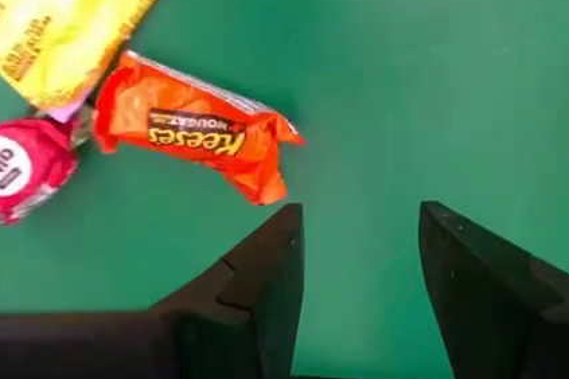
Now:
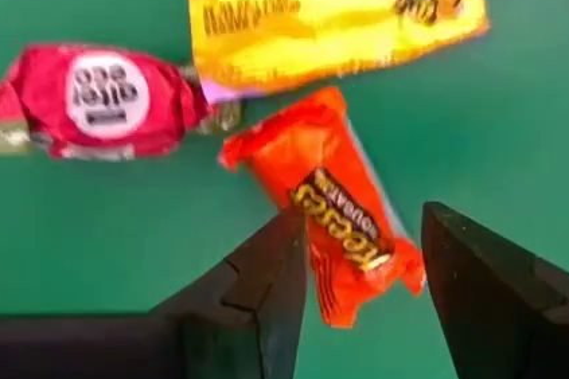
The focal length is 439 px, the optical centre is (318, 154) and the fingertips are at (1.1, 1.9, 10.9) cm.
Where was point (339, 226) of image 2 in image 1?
[192, 138]
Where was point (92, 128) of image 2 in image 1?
[7, 190]
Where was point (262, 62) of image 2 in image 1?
[70, 71]
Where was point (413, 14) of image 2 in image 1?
out of view
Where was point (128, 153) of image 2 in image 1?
[48, 189]
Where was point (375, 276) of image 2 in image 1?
[247, 151]
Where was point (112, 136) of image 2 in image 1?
[24, 186]
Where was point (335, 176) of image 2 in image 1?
[165, 108]
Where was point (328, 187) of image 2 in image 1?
[166, 118]
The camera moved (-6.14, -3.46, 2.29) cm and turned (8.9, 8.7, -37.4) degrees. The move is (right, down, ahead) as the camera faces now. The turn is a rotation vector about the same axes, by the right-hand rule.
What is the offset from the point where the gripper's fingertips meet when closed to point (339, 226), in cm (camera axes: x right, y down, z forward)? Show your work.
In image 1: (192, 138)
Lens distortion: small
Without the rotation = (192, 138) rotated by (-8.9, -8.7, 37.4) degrees = (138, 104)
Disparity in x = 138 - 339 = -201 px
Pixels from centre = 138 - 318 = -180 px
Depth = (focal length * move right - pixels from centre * move ahead) / disparity = (439 * (-6.14) - (-180) * 2.29) / (-201) = (-2695.46 - (-412.2)) / (-201) = -2283.26 / (-201) = 11.4 cm
Right of the camera = (x - centre x) * depth / focal length = (339 - 318) * 11.4 / 439 = 0.5 cm
Down from the camera = (y - centre y) * depth / focal length = (226 - 154) * 11.4 / 439 = 1.9 cm
Offset = (right, down, depth) - fingertips = (0.5, 1.9, 11.4) - (1.1, 1.9, 10.9) = (-0.6, 0.0, 0.5) cm
Between the fingers? yes
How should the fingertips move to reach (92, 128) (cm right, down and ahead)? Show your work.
In image 1: (7, 190)
Lens distortion: small
Without the rotation = (7, 190) rotated by (-8.9, -8.7, 37.4) degrees = (-70, 19)
Disparity in x = -70 - 92 = -162 px
Pixels from centre = -70 - 318 = -388 px
Depth = (focal length * move right - pixels from centre * move ahead) / disparity = (439 * (-6.14) - (-388) * 2.29) / (-162) = (-2695.46 - (-888.52)) / (-162) = -1806.94 / (-162) = 11.2 cm
Right of the camera = (x - centre x) * depth / focal length = (92 - 318) * 11.2 / 439 = -5.8 cm
Down from the camera = (y - centre y) * depth / focal length = (128 - 154) * 11.2 / 439 = -0.7 cm
Offset = (right, down, depth) - fingertips = (-5.8, -0.7, 11.2) - (1.1, 1.9, 10.9) = (-6.9, -2.6, 0.3) cm
Between the fingers? no
